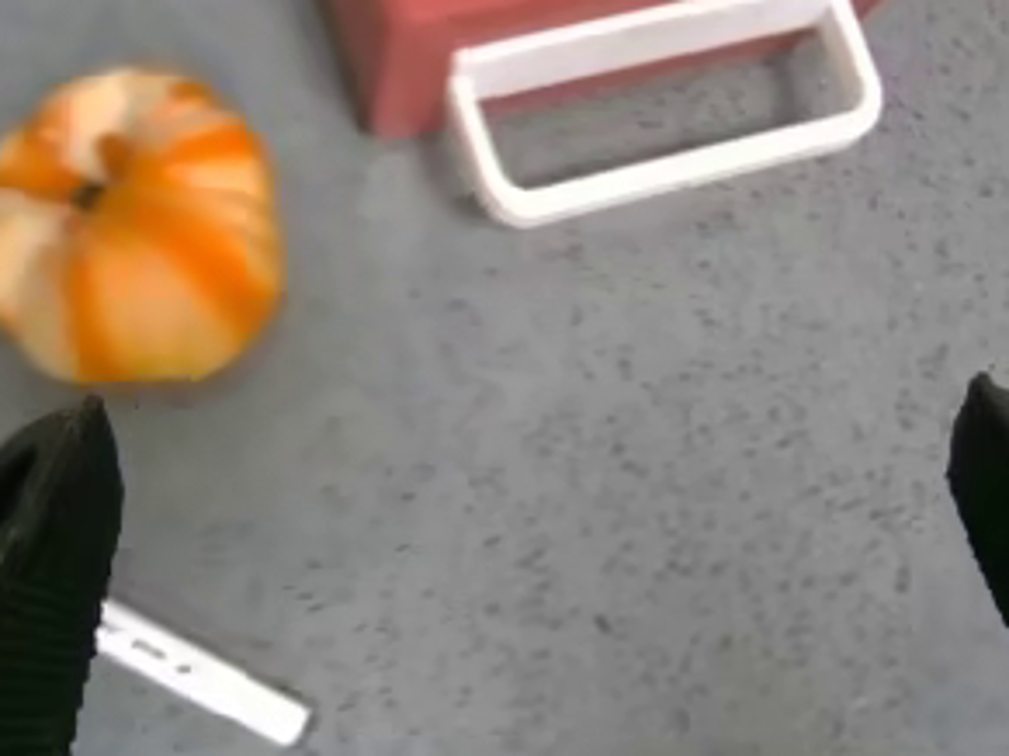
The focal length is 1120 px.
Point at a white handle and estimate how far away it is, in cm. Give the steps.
Pixel: (542, 60)
Endpoints: (648, 12), (685, 185)
Size in the image = sqrt((685 - 648)**2 + (185 - 12)**2) = 177 px
Actual size ~ 5.7 cm
Distance from the camera = focal length * actual size / size in the image = 1120 * 5.7 / 177 = 36.1 cm
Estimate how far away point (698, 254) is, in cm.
41.4
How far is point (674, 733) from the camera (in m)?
0.38
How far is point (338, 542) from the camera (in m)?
0.37
